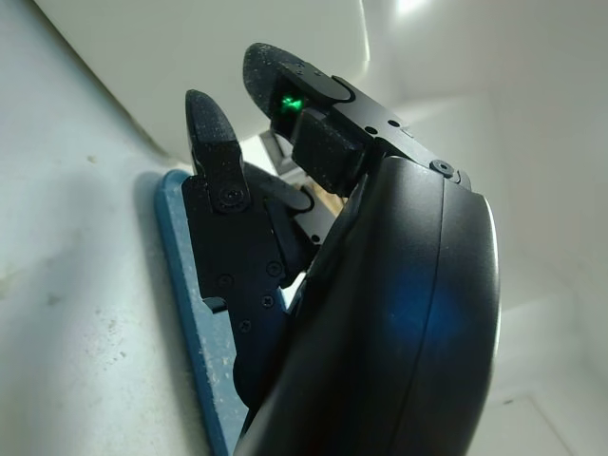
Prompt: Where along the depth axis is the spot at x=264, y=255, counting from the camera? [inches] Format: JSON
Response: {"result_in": 3.1}

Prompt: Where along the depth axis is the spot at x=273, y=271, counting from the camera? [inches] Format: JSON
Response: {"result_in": 3.1}

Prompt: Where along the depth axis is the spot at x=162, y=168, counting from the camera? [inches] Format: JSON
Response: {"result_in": 9.6}

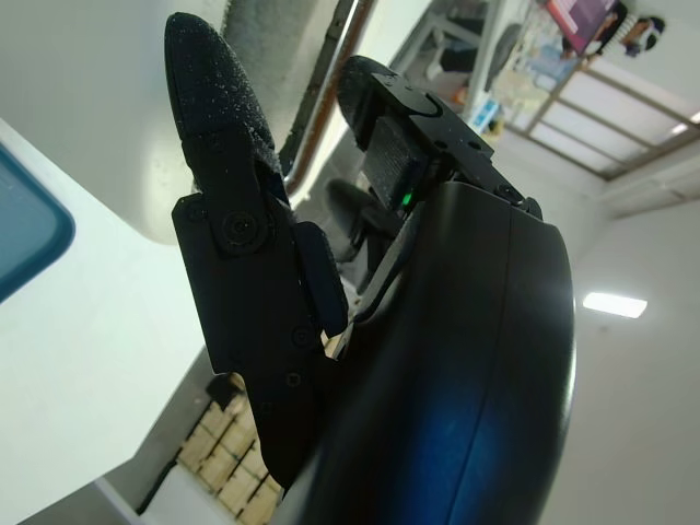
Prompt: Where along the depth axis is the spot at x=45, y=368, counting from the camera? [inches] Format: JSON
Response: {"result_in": 13.7}

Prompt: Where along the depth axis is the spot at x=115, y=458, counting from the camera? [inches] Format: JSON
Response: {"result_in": 24.5}

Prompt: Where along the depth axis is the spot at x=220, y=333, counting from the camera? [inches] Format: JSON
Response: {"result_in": 2.7}

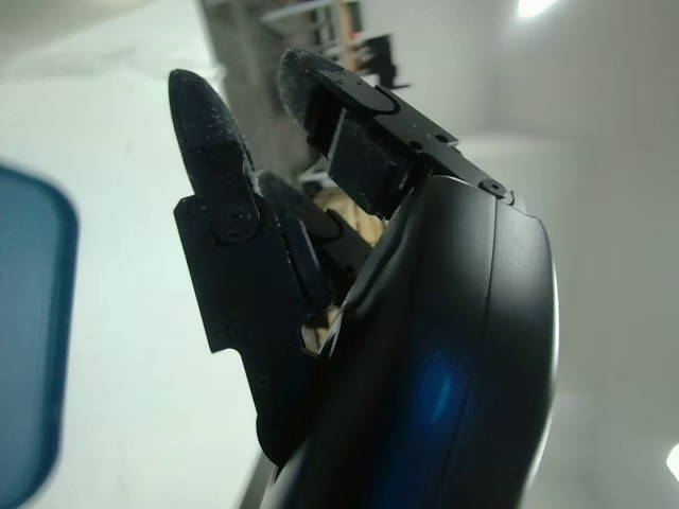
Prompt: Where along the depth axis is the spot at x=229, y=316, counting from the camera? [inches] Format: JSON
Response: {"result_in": 2.8}

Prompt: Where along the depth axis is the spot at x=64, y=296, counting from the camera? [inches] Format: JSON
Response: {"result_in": 10.1}

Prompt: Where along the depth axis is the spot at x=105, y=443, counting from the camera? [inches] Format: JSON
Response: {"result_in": 11.4}

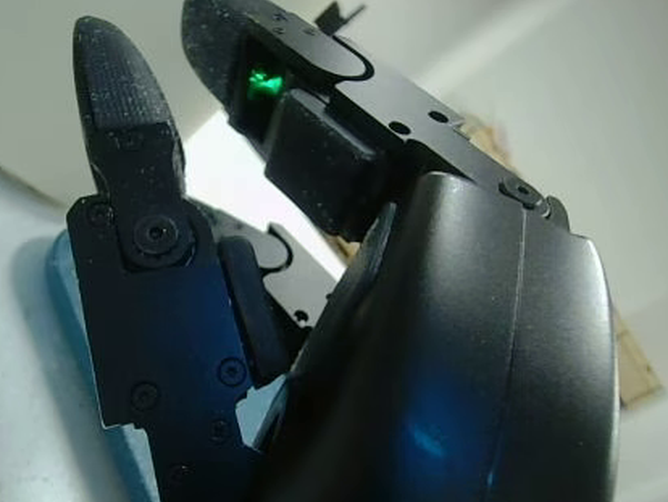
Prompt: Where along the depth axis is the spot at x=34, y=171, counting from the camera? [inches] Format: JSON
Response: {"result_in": 9.1}

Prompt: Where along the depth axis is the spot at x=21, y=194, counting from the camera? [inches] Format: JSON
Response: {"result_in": 9.0}

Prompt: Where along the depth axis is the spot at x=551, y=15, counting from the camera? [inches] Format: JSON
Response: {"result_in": 128.3}

